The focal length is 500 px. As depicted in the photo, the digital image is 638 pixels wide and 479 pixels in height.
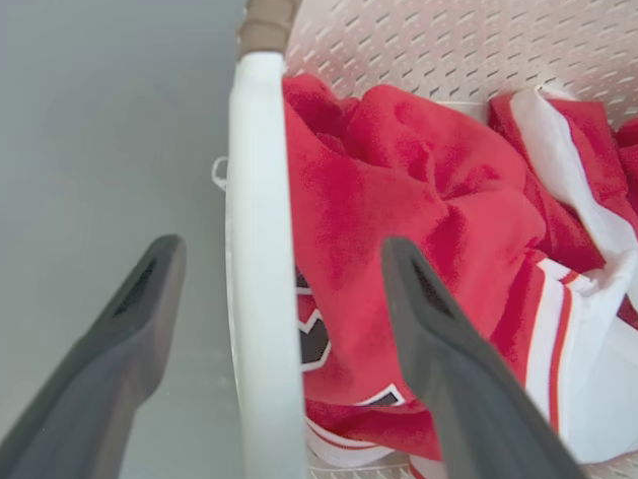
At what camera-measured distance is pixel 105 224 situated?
220 millimetres

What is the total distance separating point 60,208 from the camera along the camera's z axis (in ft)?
0.715

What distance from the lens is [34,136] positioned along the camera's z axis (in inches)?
8.50

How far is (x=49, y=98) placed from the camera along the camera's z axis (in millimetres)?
215
